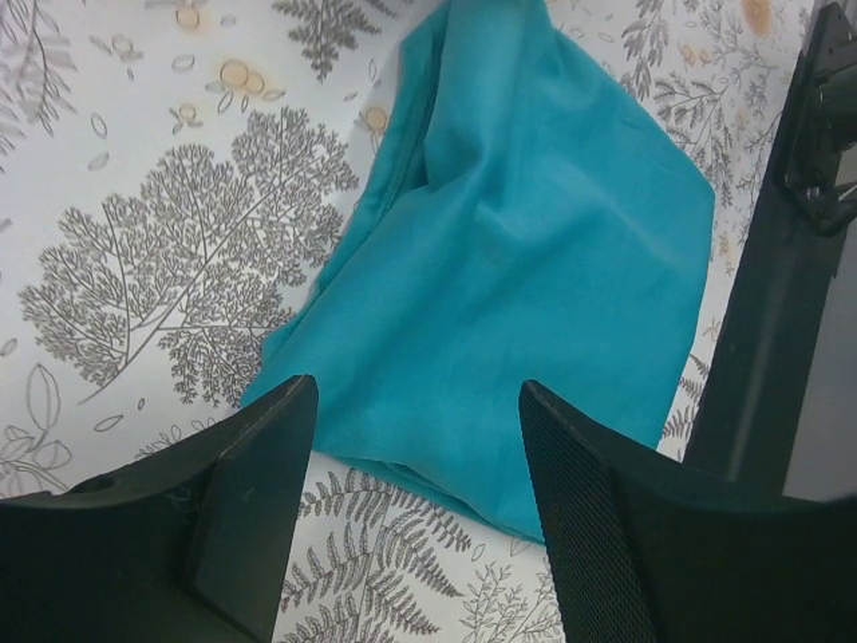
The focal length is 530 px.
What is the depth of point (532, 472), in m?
0.130
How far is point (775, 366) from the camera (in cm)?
39.0
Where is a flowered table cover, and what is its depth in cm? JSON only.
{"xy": [158, 119], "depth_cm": 18.4}
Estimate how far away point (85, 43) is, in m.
0.174
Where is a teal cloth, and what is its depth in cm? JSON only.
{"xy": [528, 237], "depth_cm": 21.8}
